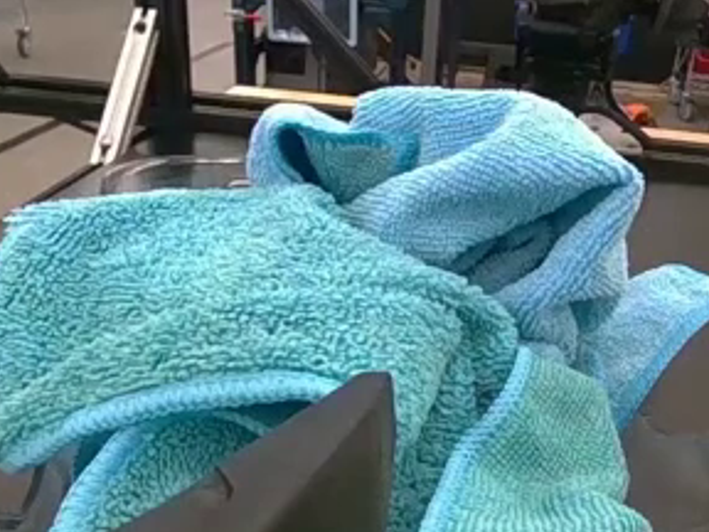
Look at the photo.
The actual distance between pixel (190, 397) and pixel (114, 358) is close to 3 centimetres.
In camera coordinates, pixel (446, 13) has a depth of 269 centimetres.
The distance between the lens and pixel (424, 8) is 271 centimetres.
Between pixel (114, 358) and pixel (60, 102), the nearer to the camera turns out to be pixel (114, 358).
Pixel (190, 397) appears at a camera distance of 19 centimetres.
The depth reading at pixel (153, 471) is 20 centimetres.
